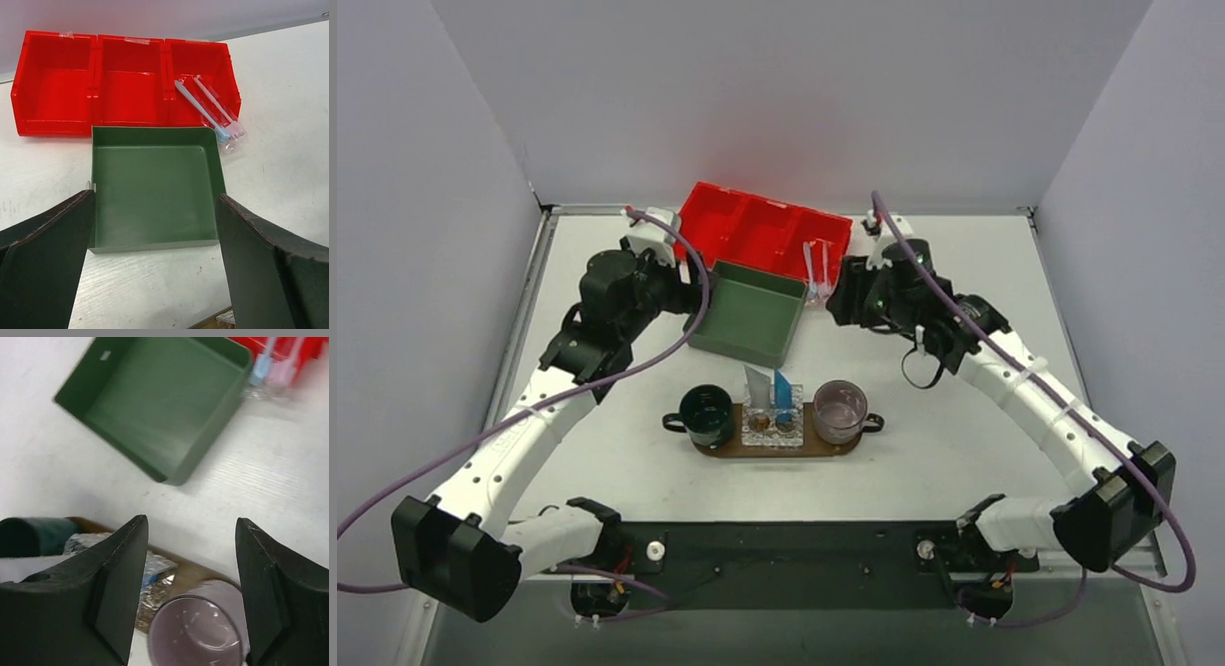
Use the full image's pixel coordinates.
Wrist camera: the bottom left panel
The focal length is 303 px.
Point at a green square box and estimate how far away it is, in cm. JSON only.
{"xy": [159, 394], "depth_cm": 42.2}
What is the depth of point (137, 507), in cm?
41.7
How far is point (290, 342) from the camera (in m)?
0.33
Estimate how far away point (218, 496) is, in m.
0.39
